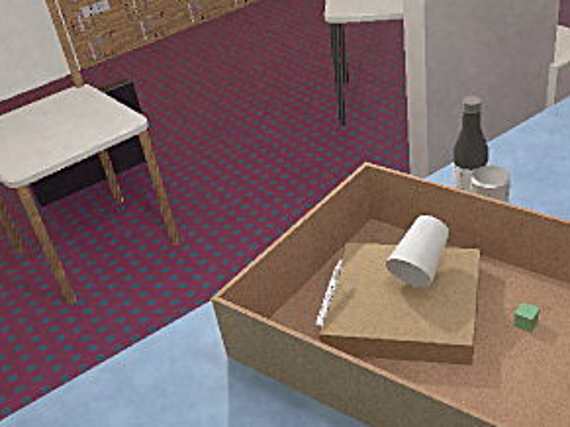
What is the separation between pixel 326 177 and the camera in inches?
105.76

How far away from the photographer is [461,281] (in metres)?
1.098

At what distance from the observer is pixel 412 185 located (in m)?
1.220

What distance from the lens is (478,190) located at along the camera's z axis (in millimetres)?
1175

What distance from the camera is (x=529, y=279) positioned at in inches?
44.84

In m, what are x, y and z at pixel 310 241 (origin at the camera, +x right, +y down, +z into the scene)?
(0.042, 0.047, 1.189)

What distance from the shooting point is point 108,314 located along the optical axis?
2.239 meters

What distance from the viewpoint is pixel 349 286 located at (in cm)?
112.5

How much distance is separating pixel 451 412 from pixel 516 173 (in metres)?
0.694

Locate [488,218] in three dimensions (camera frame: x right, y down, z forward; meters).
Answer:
(0.330, 0.007, 1.151)

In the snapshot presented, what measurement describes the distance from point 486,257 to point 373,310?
9.92 inches

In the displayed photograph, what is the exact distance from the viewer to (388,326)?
104.3cm

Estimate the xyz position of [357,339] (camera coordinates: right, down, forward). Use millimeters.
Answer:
(105, 183, 1039)

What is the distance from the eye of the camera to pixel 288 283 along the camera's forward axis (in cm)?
117.2

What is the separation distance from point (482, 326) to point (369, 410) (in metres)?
0.248
